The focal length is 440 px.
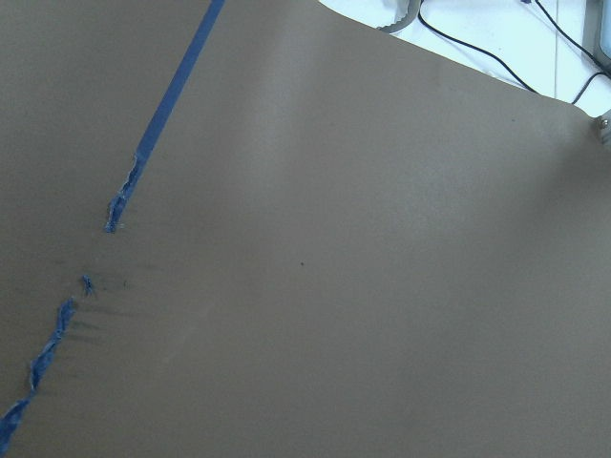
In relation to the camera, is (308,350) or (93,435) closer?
(93,435)

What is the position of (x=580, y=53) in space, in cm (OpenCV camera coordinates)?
(39.1, -25.3, 62.9)

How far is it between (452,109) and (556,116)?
4.29 inches

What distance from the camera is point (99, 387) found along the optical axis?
0.252 meters

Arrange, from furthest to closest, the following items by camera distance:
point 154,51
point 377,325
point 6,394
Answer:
point 154,51 → point 377,325 → point 6,394

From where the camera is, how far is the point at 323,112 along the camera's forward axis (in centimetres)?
35.7

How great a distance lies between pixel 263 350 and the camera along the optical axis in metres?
0.281

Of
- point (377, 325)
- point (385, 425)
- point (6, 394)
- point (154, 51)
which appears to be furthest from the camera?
point (154, 51)

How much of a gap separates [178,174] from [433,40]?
0.413 m

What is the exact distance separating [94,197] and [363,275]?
188 millimetres

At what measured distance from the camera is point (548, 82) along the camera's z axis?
590mm

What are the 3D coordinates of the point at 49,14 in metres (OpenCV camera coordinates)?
(-0.192, -0.162, 0.329)

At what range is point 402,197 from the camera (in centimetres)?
34.6

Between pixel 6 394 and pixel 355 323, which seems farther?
pixel 355 323

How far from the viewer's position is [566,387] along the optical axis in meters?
0.322

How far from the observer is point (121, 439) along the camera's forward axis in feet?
0.808

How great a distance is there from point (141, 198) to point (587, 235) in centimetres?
35.9

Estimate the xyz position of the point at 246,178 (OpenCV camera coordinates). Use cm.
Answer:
(-4.3, -3.8, 32.0)

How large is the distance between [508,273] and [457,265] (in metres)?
0.043

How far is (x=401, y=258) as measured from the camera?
0.328 metres

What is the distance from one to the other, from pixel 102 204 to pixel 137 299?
0.222 feet

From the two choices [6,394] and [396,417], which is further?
[396,417]

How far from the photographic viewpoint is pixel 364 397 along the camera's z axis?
286mm
